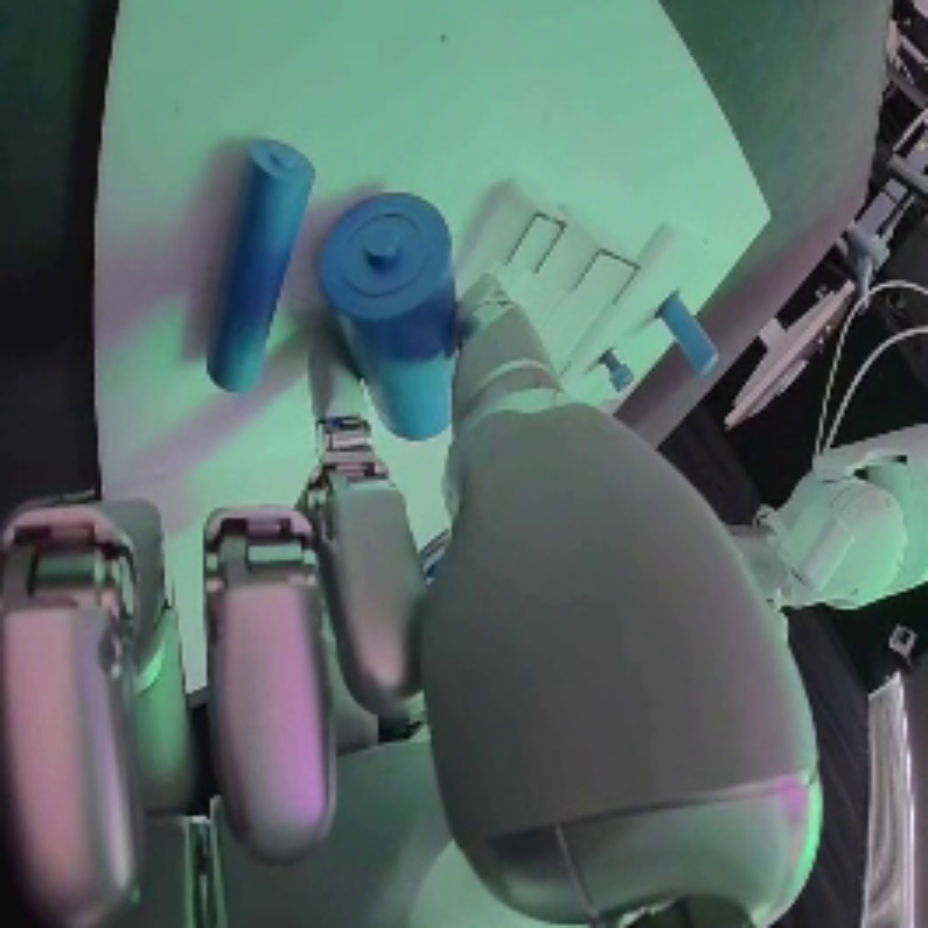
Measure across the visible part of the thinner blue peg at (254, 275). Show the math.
Physical size ≈ 4.9 cm
Edges: (228, 391), (285, 145)
Size in pixels = √((285 − 228)² + (391 − 145)²) = 253 px
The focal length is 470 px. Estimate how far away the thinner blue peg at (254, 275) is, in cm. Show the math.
Distance = focal length × physical size ÷ size in pixels = 470 × 4.9 ÷ 253 = 9.1 cm
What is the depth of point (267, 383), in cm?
13.7
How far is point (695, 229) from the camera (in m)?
0.230
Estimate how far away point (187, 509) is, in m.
0.153
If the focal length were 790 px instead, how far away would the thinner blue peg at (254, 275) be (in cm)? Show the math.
Distance = focal length × physical size ÷ size in pixels = 790 × 4.9 ÷ 253 = 15.3 cm
